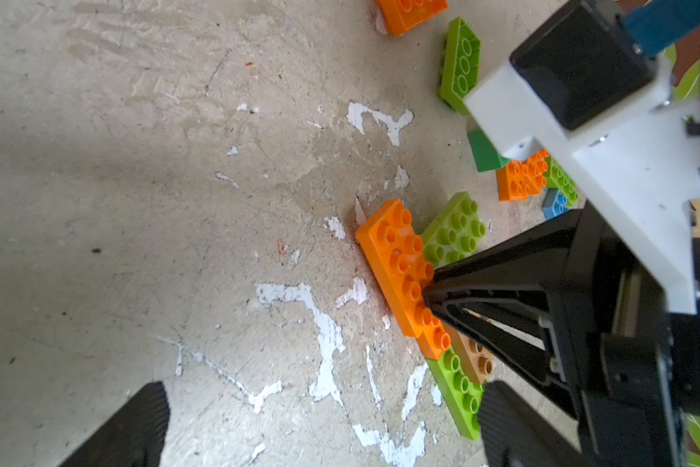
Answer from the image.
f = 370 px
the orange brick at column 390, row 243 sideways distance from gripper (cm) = 3.1 to the right
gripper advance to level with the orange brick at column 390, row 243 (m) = 0.096
